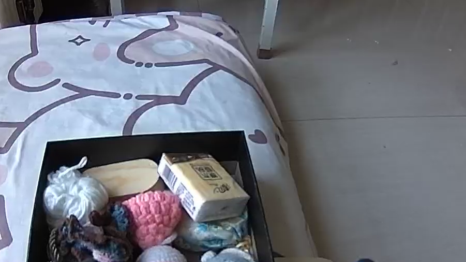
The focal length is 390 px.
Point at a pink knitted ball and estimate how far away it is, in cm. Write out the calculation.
Location: (155, 211)
Edge pixels: (147, 191), (164, 240)
Size in the image = sqrt((164 - 147)^2 + (240 - 191)^2) = 52 px
Actual size: about 4.4 cm
Distance = focal length * actual size / size in the image = 390 * 4.4 / 52 = 33.0 cm
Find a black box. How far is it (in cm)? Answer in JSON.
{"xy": [227, 146], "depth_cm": 39.5}
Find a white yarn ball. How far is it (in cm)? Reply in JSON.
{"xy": [72, 192], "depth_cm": 32.3}
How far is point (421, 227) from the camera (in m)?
0.617
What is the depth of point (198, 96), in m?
0.513
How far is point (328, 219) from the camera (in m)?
0.612
